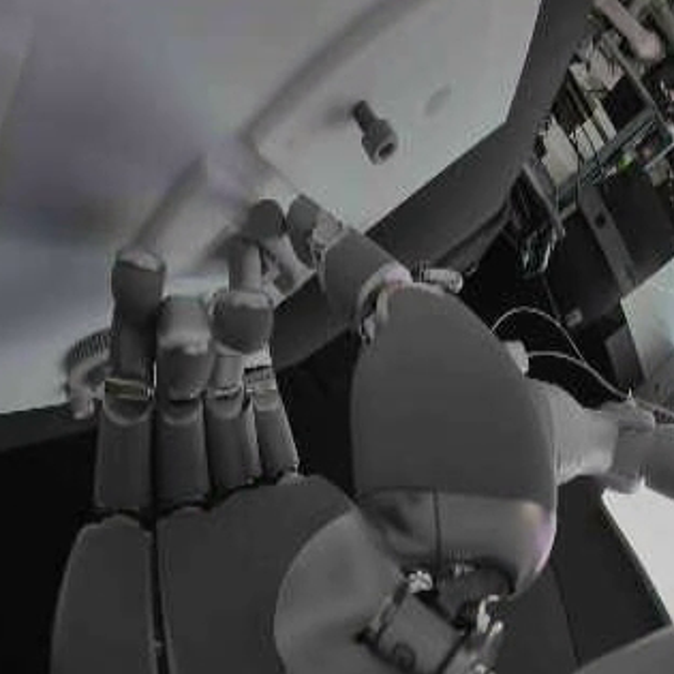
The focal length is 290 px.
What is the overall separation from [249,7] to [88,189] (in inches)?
2.72

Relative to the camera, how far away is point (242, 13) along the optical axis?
5.6cm

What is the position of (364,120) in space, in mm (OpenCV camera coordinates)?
(12, -67, 99)

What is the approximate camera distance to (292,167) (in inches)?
4.44

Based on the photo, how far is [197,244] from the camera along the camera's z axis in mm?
119

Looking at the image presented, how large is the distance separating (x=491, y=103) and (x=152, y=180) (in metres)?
0.21

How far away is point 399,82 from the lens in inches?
4.00

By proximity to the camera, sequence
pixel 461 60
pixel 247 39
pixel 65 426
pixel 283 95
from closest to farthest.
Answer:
pixel 247 39 → pixel 283 95 → pixel 461 60 → pixel 65 426

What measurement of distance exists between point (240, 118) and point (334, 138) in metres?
0.04

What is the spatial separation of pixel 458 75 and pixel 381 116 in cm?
5.0

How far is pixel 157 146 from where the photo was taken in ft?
0.24

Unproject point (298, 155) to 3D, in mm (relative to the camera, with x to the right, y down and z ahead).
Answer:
(-15, -60, 109)

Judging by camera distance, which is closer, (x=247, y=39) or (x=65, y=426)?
(x=247, y=39)

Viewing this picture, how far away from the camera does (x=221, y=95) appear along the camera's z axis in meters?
0.07

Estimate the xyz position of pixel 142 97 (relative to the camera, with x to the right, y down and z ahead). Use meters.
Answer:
(-0.053, -0.054, 0.057)

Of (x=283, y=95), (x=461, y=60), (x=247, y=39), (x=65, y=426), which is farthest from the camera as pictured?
(x=65, y=426)

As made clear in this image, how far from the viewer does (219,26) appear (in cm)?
5.5

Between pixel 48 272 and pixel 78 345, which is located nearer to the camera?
pixel 48 272

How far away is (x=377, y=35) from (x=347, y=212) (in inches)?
4.28

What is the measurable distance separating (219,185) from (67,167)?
2.25 inches

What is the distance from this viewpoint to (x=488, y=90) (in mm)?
145

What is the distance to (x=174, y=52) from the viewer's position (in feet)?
0.17

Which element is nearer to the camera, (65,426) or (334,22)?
(334,22)
